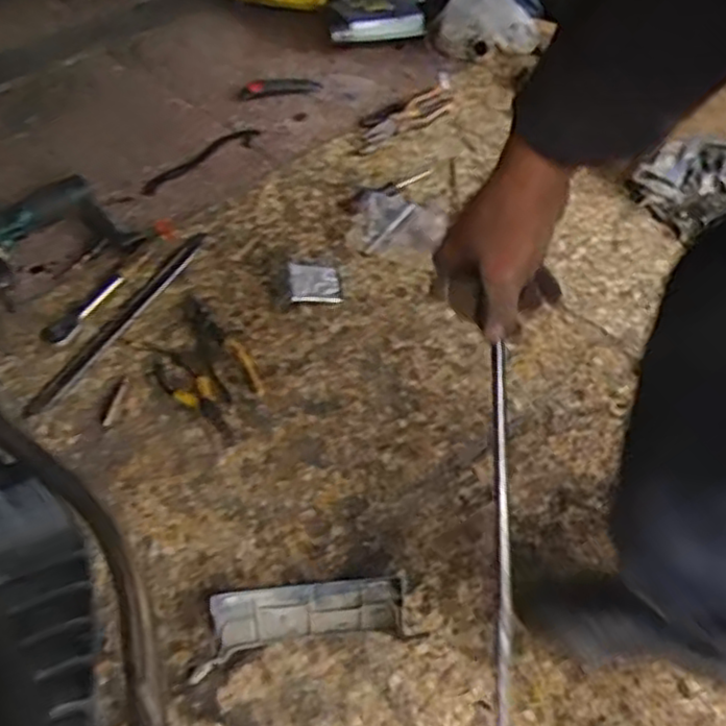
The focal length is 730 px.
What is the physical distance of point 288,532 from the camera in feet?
2.823

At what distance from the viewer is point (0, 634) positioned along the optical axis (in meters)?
0.370

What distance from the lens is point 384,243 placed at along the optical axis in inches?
46.68

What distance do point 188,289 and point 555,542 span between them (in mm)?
636

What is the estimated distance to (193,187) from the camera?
125.8 centimetres

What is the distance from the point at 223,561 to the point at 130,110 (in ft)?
3.109

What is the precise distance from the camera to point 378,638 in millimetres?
784

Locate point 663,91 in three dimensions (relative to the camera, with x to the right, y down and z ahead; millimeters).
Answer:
(167, -150, 403)

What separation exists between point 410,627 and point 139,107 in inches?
42.86

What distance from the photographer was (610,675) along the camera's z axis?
770mm

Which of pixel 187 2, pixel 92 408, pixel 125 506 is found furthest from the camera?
pixel 187 2

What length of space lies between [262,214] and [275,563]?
61.2 centimetres

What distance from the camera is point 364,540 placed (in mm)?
859

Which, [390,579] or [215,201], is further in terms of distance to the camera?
[215,201]

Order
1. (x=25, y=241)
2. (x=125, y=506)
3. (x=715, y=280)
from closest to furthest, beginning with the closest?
1. (x=715, y=280)
2. (x=125, y=506)
3. (x=25, y=241)

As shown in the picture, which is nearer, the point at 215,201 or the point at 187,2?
the point at 215,201

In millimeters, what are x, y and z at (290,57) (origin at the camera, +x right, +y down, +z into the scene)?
(-155, -651, 1555)

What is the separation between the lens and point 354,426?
3.159 ft

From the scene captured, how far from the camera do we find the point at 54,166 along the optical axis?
50.31 inches

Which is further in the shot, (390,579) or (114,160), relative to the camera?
(114,160)

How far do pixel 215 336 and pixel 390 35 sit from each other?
94.0cm

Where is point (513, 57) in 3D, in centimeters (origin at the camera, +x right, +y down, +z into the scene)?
(32.6, -66.1, 157.7)

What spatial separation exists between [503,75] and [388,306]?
0.751 metres
